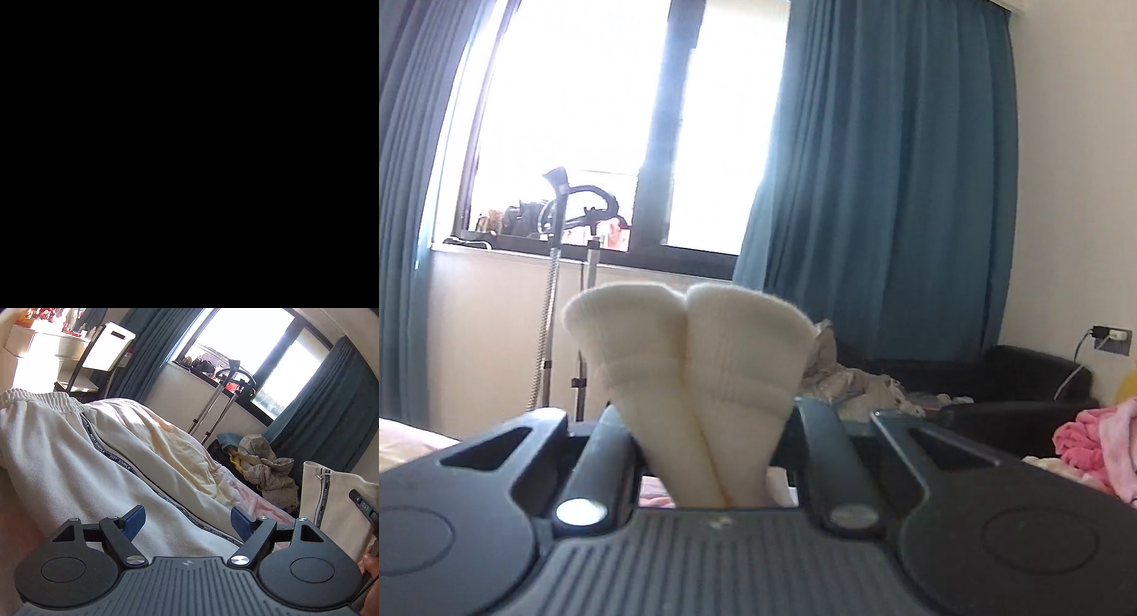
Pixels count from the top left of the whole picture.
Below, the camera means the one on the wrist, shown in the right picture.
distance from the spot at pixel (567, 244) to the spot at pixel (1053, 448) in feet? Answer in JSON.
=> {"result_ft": 5.8}
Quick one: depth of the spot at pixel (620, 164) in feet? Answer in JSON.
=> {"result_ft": 5.7}
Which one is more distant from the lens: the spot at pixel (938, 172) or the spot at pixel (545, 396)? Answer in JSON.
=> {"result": "spot at pixel (938, 172)"}
